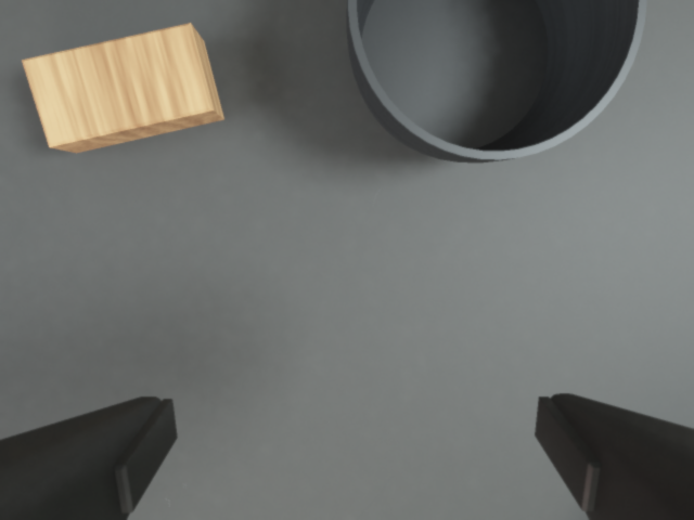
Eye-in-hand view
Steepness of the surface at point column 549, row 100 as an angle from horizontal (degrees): 78
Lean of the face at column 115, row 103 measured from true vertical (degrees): 90
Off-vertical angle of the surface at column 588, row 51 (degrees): 6
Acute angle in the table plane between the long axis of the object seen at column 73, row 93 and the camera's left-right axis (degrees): 13
